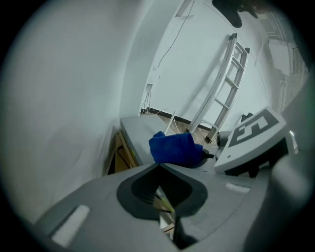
**Let me check the distance from the surface at (209, 137) to the metal ladder at pixel (224, 93). Roughly is fine.**
89 centimetres

**which is deeper the cloth at pixel (175, 147) or the metal ladder at pixel (224, 93)**
the metal ladder

**please estimate depth for the surface at (177, 78)
Roughly is fine.**
95 centimetres

**Which of the two, the surface at (168, 133) or the surface at (209, 137), is further from the camera?**
the surface at (209, 137)

**Nearer to camera: the surface at (121, 116), or the surface at (145, 167)?**
the surface at (145, 167)

**The surface at (210, 119) is it farther from camera than the surface at (196, 184)? (Y/N)**
Y

